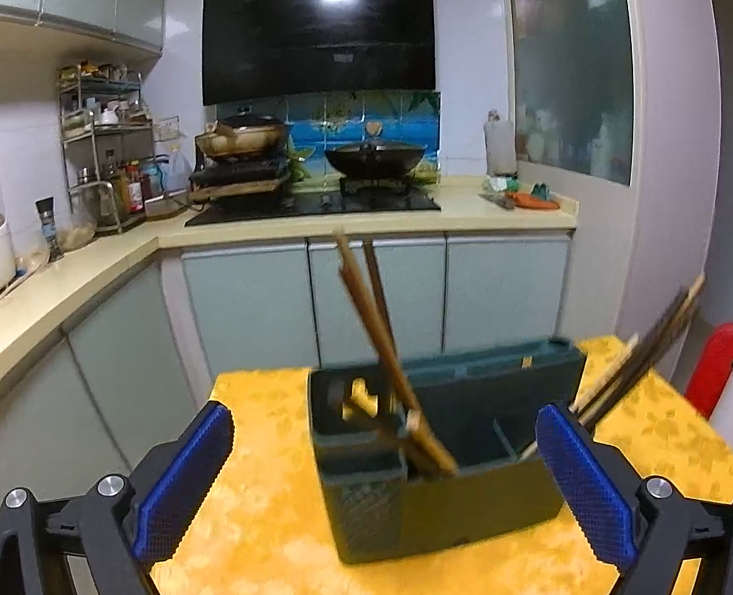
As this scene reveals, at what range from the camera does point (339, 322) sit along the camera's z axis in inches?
43.25

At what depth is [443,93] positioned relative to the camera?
1345 millimetres

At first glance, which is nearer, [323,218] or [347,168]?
[323,218]

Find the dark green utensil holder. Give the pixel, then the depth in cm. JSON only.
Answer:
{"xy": [483, 503], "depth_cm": 25.6}

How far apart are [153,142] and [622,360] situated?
1.687 m

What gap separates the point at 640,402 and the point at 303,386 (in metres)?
0.474

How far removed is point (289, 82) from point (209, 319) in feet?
2.790

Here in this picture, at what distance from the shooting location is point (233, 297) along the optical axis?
3.457 feet

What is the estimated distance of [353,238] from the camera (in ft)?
3.295

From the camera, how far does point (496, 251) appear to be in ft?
3.354

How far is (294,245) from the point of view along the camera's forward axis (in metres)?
1.000

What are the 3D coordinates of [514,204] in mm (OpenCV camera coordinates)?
(441, -282, 1082)

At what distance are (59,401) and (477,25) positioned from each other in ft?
5.802

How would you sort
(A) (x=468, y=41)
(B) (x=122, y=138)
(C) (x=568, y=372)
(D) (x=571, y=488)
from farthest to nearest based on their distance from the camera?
(A) (x=468, y=41) > (B) (x=122, y=138) > (C) (x=568, y=372) > (D) (x=571, y=488)

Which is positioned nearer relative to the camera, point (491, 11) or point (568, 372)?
point (568, 372)

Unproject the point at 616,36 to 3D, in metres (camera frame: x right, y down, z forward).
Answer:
(0.595, -0.638, 0.628)

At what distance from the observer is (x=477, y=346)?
3.764ft

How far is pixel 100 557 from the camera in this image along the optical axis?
4.6 centimetres
